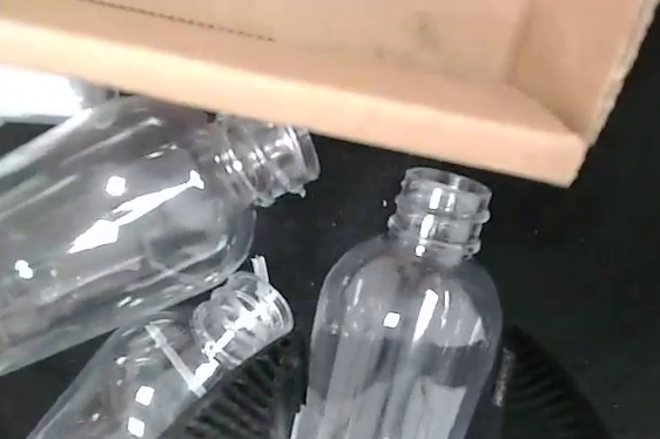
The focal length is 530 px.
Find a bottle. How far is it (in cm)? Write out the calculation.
Location: (129, 204)
Edge pixels: (94, 110), (175, 303)
Span in pixels = sqrt((175 - 94)**2 + (303 - 110)**2) = 209 px
Physical span ~ 4.5 cm
Distance from the camera = focal length * physical span / span in pixels = 530 * 4.5 / 209 = 11.4 cm
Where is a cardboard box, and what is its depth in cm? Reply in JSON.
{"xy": [471, 73], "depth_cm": 11.2}
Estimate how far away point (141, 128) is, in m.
0.106
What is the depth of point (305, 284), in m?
0.140
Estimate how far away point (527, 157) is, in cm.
6.8
